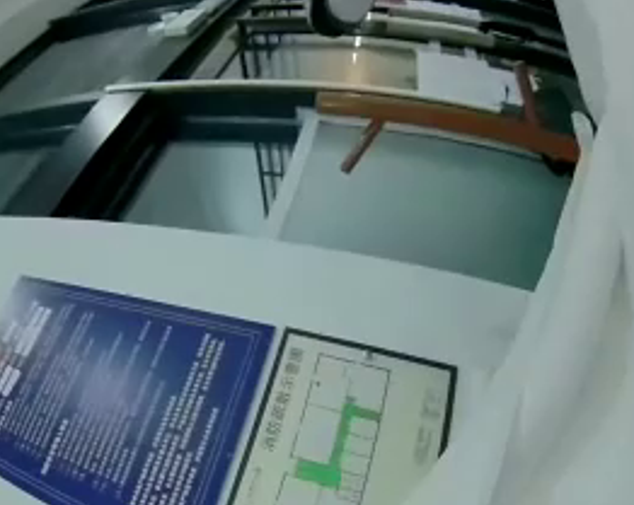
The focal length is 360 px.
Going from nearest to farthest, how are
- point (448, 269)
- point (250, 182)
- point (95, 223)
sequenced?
point (95, 223) < point (448, 269) < point (250, 182)

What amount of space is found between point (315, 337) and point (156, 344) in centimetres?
20.4

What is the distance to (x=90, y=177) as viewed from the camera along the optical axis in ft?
3.72

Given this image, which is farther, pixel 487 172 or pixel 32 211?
pixel 487 172

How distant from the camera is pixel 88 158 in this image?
1133mm

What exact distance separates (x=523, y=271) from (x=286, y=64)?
4.401ft

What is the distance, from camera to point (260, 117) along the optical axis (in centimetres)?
145.2

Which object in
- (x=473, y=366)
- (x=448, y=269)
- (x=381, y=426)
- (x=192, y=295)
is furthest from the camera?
(x=448, y=269)

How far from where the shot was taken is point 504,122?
502 millimetres

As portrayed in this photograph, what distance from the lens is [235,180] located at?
1278 millimetres

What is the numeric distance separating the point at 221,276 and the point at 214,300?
0.04 metres

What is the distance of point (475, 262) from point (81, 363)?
945 mm

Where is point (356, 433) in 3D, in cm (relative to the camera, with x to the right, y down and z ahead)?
(4.9, 19.0, 36.2)

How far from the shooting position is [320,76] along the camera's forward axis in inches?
63.30

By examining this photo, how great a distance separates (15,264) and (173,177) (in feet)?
2.77

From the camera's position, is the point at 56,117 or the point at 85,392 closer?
the point at 85,392

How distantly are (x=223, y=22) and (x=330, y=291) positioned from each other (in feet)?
6.70

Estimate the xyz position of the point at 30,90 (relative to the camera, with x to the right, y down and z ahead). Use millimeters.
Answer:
(-1928, -1301, 2151)

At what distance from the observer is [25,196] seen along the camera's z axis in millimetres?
1028

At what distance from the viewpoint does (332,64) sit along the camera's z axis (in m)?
1.69

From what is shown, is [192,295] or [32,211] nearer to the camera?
[192,295]

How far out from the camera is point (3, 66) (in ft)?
7.68

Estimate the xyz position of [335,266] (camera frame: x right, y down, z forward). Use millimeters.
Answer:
(25, 19, 511)
